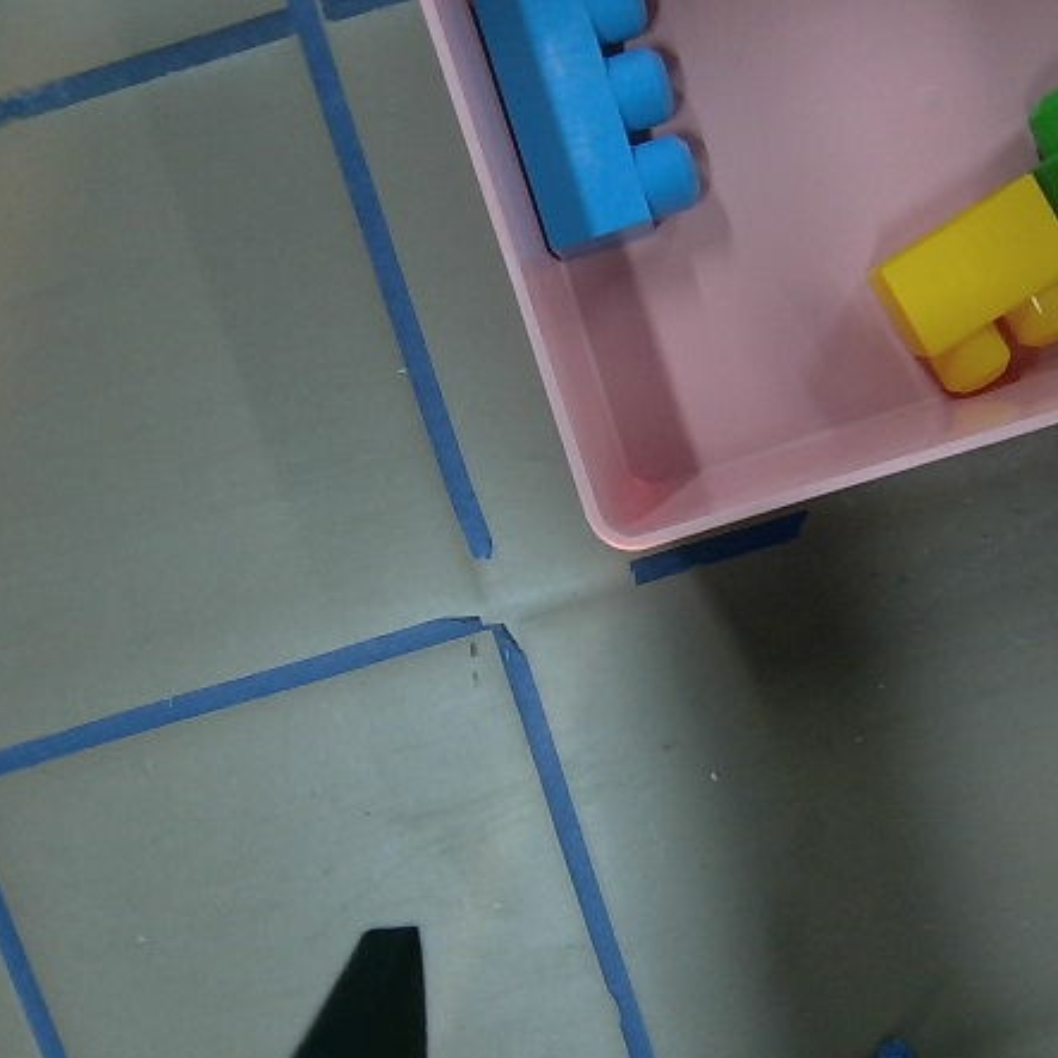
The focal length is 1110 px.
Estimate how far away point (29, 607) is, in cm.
44.6
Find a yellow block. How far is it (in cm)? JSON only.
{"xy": [997, 266], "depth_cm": 39.9}
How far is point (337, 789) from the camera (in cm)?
45.7
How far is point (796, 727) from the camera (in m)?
0.46
